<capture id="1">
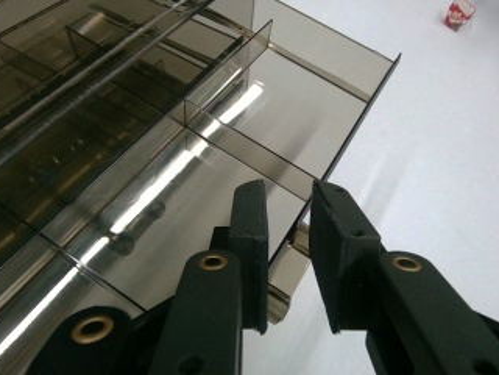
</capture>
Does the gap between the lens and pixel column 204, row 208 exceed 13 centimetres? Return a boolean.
true

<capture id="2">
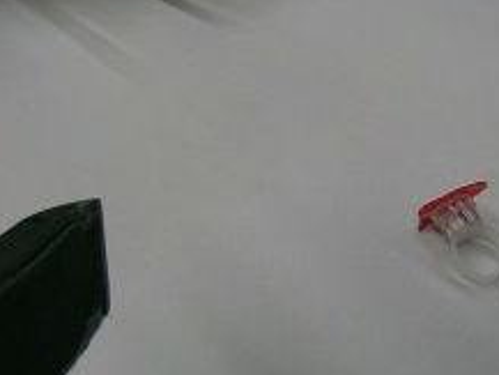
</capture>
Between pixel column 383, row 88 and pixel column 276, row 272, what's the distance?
It comes to 11.5 centimetres.

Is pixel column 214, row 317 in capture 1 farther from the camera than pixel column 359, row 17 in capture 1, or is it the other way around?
That's pixel column 359, row 17 in capture 1.

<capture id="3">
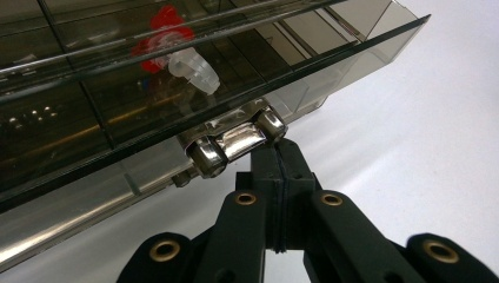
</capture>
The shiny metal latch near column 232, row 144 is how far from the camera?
Estimated at 8.2 centimetres.

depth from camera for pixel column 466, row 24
Roughly 33.6 centimetres.

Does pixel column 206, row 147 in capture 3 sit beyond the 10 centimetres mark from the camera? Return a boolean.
false

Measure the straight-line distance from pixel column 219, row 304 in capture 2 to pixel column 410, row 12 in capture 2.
approx 20.9 centimetres

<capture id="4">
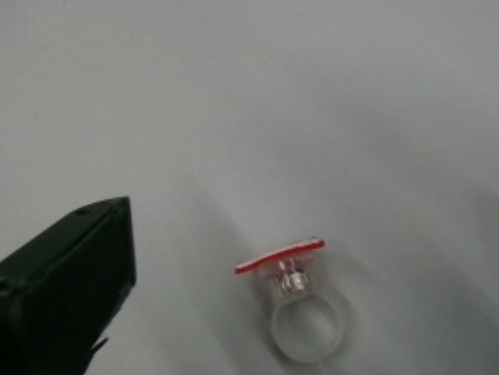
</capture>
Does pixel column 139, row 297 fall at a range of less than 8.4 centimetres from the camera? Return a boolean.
false

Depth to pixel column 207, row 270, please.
Around 12.6 centimetres.

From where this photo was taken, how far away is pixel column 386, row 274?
Approximately 11.2 centimetres.

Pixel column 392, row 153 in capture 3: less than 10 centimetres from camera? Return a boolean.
false

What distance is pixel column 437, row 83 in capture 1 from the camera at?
29.7 centimetres, roughly.

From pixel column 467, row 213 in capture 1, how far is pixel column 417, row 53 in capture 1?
Around 16.9 centimetres, point to point.

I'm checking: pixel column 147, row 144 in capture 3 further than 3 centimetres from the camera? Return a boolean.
true

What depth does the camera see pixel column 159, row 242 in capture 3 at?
That's 5.6 centimetres.

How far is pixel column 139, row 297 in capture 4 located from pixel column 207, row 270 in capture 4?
About 2.3 centimetres.

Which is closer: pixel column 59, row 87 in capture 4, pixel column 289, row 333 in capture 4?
pixel column 289, row 333 in capture 4

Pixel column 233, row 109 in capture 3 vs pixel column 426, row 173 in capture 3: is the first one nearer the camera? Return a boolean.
true

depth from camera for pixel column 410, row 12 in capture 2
Somewhere near 28.7 centimetres.

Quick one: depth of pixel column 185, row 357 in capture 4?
11.5 centimetres, roughly.

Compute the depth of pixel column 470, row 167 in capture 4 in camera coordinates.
Depth: 12.0 centimetres.

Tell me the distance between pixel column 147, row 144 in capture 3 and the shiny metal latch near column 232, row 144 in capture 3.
~2.6 centimetres

